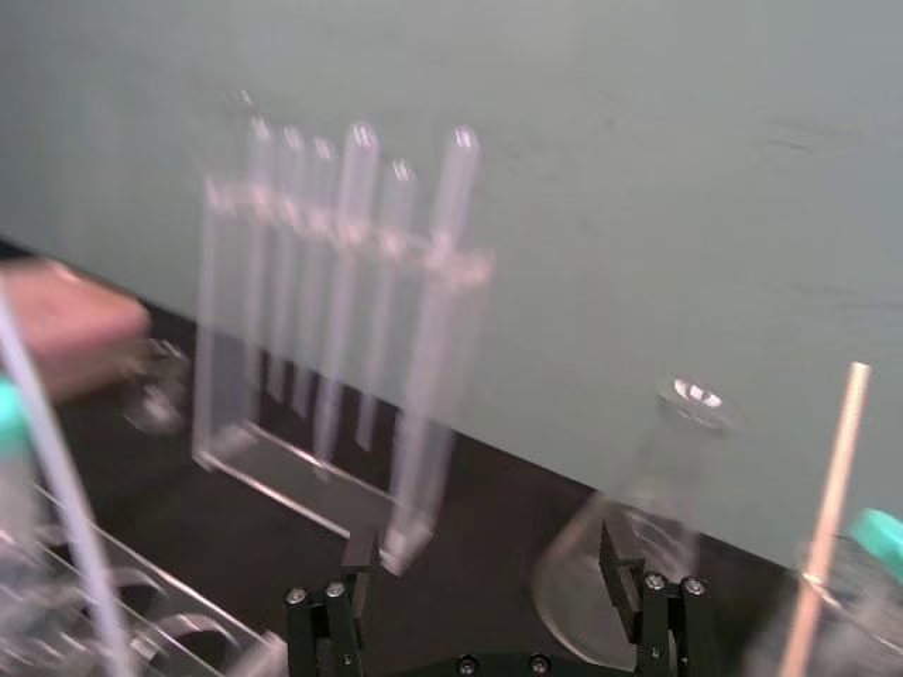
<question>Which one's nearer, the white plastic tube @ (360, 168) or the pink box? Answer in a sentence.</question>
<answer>Between the white plastic tube @ (360, 168) and the pink box, the one that comes first in depth is the white plastic tube.</answer>
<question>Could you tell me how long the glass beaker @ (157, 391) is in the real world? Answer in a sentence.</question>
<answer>The actual length of the glass beaker @ (157, 391) is close to 0.067 metres.</answer>
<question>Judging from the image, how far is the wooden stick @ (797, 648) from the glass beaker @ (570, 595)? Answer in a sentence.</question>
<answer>From the wooden stick @ (797, 648) to the glass beaker @ (570, 595) it is 0.107 metres.</answer>
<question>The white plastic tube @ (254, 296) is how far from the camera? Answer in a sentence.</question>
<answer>Measured from the camera, the white plastic tube @ (254, 296) is 0.338 metres away.</answer>
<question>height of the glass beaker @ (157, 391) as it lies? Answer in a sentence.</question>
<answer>The glass beaker @ (157, 391) stands 0.049 metres high.</answer>
